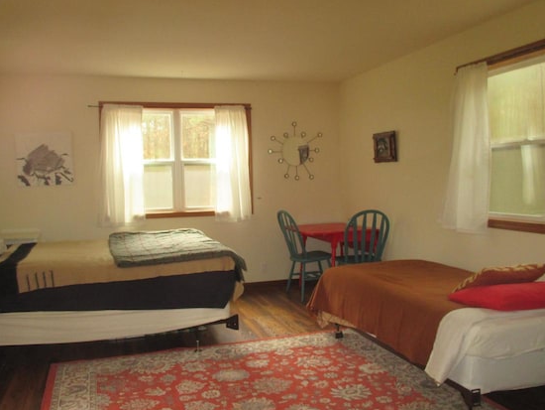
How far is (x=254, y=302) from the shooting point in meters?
5.18

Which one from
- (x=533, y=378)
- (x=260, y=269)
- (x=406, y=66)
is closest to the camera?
(x=533, y=378)

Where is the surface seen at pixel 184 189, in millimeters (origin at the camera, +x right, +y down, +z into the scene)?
(-976, -176, 5573)

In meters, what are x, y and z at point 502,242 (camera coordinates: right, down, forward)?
(1.69, 0.28, 3.69)

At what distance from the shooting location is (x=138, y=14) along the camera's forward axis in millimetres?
3313

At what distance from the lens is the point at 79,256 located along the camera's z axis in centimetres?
374

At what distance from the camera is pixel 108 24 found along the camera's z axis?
3498 millimetres

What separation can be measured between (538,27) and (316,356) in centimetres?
267

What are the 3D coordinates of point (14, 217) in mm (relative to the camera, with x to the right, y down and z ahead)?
(-2592, 130, 5014)

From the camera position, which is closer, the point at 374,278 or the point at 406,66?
the point at 374,278

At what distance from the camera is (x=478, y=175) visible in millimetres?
3740

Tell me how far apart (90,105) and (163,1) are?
95.9 inches

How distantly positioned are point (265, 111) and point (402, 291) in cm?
318

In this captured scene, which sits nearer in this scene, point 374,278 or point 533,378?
point 533,378

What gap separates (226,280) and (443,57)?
8.43 feet

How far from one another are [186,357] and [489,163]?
8.54 feet

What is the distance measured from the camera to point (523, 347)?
99.7 inches

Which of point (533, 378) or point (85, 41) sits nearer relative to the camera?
point (533, 378)

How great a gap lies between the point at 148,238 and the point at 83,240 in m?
0.74

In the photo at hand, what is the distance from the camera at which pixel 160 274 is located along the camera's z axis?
351 cm

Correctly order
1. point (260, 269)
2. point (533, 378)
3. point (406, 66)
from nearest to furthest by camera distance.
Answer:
point (533, 378) < point (406, 66) < point (260, 269)

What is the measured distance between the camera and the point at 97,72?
198 inches

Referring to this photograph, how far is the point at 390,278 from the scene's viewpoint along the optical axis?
351 centimetres
